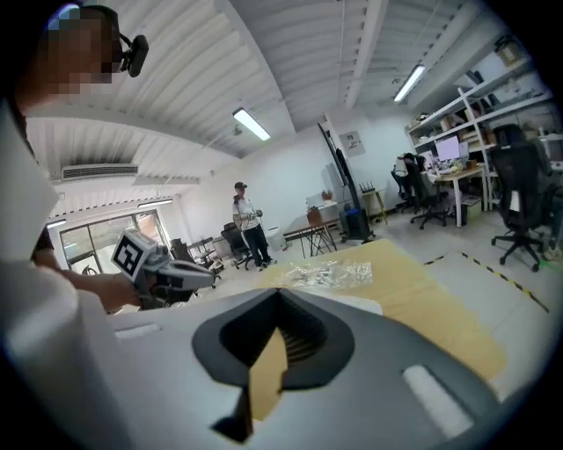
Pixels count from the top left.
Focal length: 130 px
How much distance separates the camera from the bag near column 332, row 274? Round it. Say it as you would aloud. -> forty-four centimetres
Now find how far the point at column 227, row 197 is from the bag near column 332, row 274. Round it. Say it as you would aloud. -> three hundred ninety-nine centimetres
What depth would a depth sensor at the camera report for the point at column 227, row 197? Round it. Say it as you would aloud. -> three hundred eighty-six centimetres
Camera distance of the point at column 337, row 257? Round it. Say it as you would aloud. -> fifty-four centimetres
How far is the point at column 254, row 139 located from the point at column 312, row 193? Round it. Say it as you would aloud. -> two hundred four centimetres
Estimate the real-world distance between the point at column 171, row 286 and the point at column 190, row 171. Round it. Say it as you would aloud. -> four hundred thirty-one centimetres
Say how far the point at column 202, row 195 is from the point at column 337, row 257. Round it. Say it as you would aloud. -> four hundred seventy-three centimetres
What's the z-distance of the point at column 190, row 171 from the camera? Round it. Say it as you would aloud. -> three hundred thirty-three centimetres
